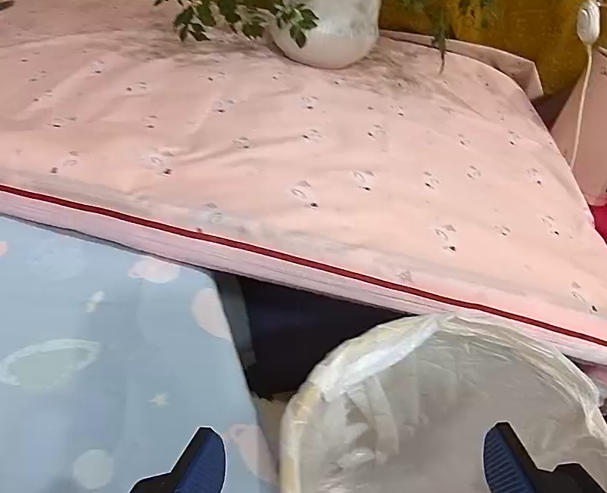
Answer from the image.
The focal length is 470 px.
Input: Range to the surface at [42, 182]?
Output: It's about 33.9 cm away.
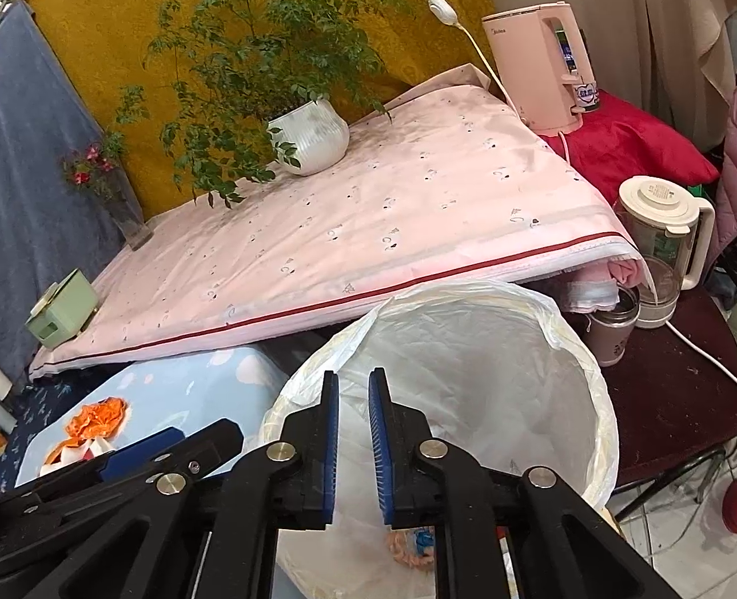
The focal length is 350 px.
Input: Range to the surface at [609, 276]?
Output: It's about 27.5 cm away.
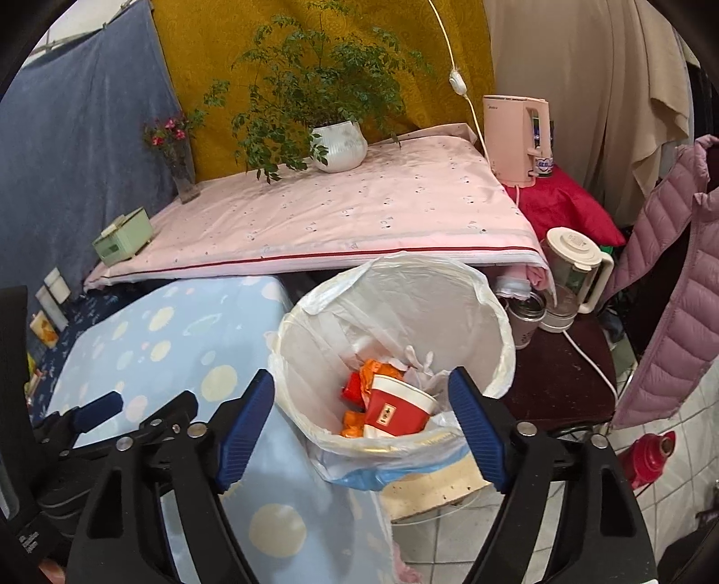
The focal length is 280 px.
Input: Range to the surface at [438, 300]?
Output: It's about 36.2 cm away.
